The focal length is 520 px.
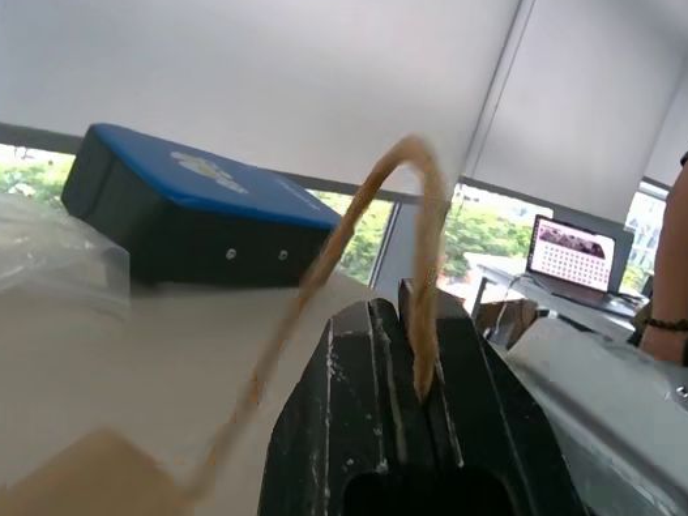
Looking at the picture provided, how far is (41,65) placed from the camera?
679mm

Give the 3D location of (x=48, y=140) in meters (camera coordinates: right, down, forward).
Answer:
(-0.405, -0.162, 0.710)

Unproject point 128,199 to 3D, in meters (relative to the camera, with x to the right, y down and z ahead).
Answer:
(-0.214, -0.059, 0.516)

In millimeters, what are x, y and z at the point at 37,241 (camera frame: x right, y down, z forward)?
(-238, -13, 398)

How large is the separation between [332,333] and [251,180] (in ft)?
2.033

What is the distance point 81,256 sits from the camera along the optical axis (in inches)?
16.34

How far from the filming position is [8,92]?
2.178 ft

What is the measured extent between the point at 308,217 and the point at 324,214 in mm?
65

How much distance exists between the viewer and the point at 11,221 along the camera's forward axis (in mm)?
397

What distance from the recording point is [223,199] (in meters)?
0.548

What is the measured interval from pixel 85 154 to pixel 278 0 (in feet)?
1.620

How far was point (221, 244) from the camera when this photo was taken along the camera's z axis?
56.3cm

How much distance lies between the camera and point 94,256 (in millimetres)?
424

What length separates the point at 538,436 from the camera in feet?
0.195

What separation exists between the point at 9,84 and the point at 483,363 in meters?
0.779

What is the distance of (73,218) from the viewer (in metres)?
0.432

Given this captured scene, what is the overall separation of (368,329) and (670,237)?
1014 mm

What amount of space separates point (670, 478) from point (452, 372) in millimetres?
63
